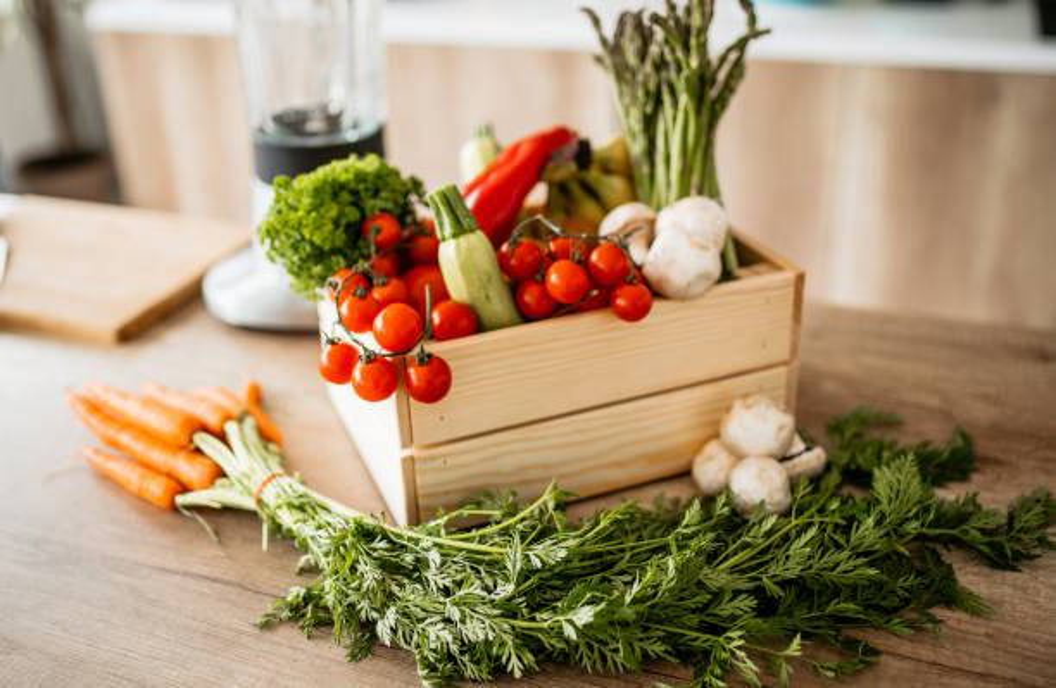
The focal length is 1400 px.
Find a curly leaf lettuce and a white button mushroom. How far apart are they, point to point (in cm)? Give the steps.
Curly leaf lettuce: at (332, 216), depth ≈ 92.5 cm
White button mushroom: at (682, 266), depth ≈ 88.9 cm
Difference in the image plane ≈ 23.1 cm
Depth difference = 92.5 - 88.9 = 3.6 cm
Straight-line distance = sqrt(difference in the image plane^2 + depth difference^2) = sqrt(23.1^2 + 3.6^2) = 23.4 cm
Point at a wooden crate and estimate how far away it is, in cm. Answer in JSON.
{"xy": [582, 394], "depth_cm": 91.1}
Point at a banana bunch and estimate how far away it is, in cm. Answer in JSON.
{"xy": [589, 187], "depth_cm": 102.2}
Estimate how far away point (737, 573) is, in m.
0.833
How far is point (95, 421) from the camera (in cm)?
99.3
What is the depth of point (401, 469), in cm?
87.6
